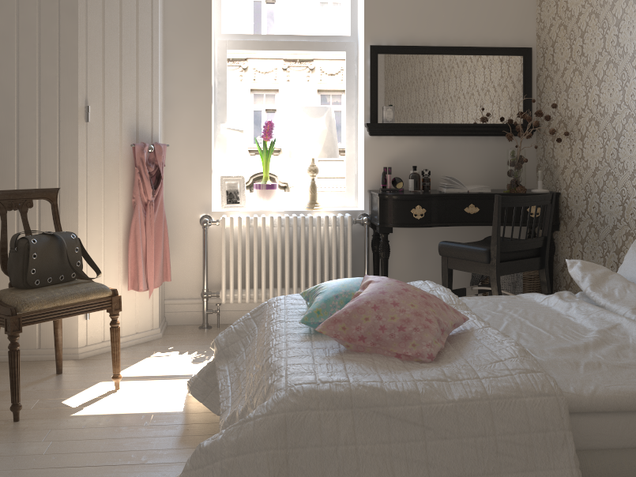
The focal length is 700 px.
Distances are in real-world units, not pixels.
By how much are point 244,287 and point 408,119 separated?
1474 mm

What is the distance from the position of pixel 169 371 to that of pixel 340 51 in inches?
90.7

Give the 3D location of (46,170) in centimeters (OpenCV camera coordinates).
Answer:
(-140, -35, 356)

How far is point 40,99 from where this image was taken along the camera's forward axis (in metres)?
3.51

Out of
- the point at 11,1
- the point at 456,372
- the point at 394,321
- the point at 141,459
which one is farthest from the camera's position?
the point at 11,1

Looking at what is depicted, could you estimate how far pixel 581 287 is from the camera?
2.77 meters

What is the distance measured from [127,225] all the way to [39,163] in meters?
0.58

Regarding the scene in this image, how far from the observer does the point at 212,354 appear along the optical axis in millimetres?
3767

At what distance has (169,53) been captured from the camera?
4.16 metres

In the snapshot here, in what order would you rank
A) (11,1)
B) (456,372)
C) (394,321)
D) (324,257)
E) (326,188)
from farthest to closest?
(326,188) → (324,257) → (11,1) → (394,321) → (456,372)

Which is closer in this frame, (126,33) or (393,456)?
(393,456)

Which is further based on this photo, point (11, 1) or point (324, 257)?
point (324, 257)

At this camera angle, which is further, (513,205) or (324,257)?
(324,257)

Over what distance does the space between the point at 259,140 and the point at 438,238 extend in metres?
1.32

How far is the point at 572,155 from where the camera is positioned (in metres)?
3.99

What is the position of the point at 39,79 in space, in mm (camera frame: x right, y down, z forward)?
(-1429, -813, 3500)

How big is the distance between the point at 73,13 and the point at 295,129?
4.82 ft

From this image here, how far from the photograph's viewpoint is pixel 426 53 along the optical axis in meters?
4.31

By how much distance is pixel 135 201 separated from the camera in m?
3.80

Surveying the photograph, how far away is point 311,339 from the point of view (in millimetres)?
2188

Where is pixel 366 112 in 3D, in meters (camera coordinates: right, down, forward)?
(0.30, -0.79, 4.34)

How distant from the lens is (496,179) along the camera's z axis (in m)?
4.48

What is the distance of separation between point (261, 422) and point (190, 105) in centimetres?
289
